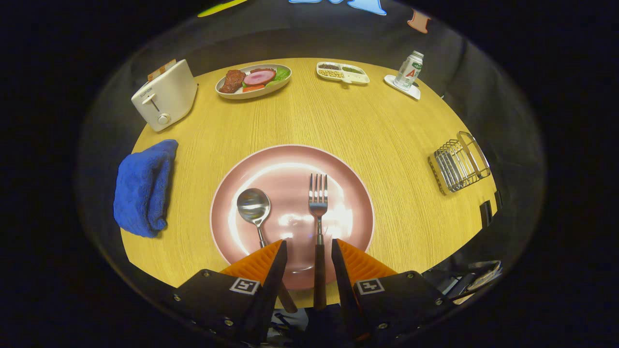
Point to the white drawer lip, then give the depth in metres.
I can't spot any white drawer lip.
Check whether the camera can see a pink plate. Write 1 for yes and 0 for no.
1
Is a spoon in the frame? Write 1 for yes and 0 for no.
1
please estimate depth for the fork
Approx. 0.195 m
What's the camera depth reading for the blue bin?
This photo doesn't show any blue bin.
